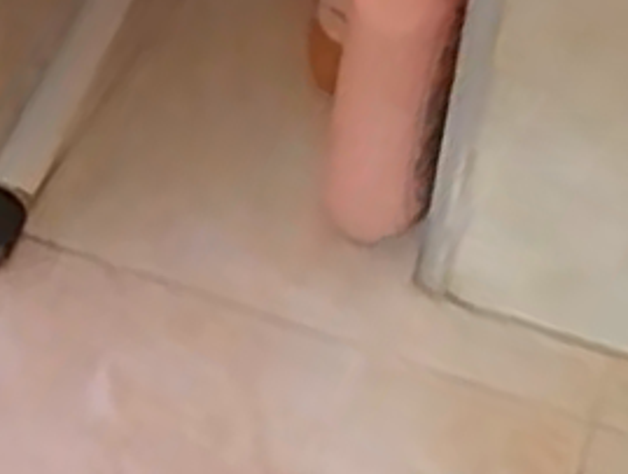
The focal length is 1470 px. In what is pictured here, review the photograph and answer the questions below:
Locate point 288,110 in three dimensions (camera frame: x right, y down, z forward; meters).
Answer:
(-0.014, -0.070, 0.814)

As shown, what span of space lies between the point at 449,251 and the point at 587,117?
0.358 feet

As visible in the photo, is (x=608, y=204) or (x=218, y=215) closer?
(x=608, y=204)

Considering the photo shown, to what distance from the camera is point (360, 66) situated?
685mm

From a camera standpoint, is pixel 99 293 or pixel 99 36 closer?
pixel 99 293

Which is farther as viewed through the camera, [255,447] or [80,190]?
[80,190]

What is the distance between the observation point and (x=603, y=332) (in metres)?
0.70

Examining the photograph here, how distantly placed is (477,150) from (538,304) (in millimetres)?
85

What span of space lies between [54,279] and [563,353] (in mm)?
248

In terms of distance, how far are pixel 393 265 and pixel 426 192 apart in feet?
0.13

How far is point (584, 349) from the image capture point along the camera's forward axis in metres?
0.70

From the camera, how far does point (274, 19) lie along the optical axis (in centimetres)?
86.8

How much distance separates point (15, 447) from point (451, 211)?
0.23 m

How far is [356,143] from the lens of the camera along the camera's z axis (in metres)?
0.71

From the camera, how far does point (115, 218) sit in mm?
747

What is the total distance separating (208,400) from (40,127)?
22.0 centimetres

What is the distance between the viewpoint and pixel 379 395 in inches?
26.60

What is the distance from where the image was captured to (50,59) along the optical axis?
2.727ft

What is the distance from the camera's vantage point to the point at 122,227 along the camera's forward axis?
0.74 m

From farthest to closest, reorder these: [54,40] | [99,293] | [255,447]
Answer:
[54,40] → [99,293] → [255,447]

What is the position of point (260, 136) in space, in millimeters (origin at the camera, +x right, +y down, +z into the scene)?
(-29, -55, 804)

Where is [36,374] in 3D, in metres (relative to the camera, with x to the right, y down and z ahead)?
(-0.128, 0.063, 0.677)

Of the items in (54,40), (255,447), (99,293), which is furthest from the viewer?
(54,40)
